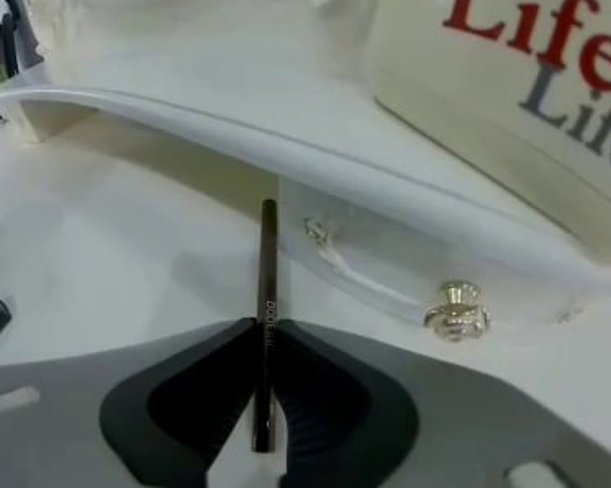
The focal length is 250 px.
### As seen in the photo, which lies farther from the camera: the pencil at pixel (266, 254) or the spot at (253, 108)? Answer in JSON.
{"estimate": "pencil at pixel (266, 254)"}

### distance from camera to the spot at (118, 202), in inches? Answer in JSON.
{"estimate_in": 6.4}

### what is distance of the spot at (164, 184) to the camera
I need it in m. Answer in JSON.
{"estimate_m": 0.177}

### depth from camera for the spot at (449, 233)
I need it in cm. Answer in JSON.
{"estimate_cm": 5.9}

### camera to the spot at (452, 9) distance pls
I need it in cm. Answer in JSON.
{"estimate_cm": 3.7}

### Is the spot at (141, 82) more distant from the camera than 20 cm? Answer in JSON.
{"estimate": false}

